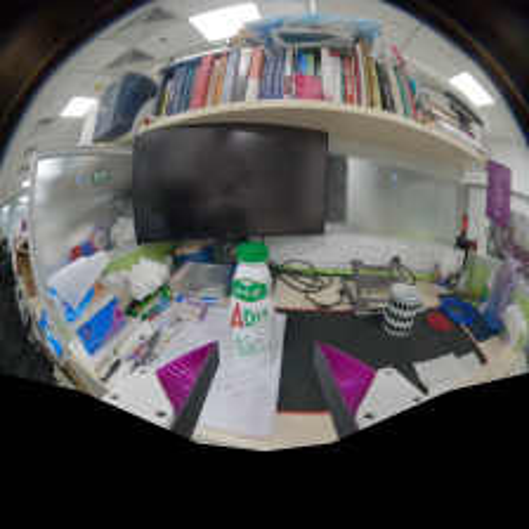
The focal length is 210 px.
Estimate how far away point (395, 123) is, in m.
0.30
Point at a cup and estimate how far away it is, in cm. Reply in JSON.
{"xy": [405, 301], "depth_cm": 34.4}
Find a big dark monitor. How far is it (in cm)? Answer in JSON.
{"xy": [204, 180], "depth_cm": 49.5}
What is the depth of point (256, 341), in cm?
28.9
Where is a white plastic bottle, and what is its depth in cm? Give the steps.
Pixel: (251, 303)
Edges: (232, 305), (272, 305)
Size in pixels = 272 - 232 = 40 px
True size ~ 5.5 cm
Depth = focal length * true size / size in pixels = 210 * 5.5 / 40 = 28.9 cm
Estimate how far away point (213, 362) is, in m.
0.13
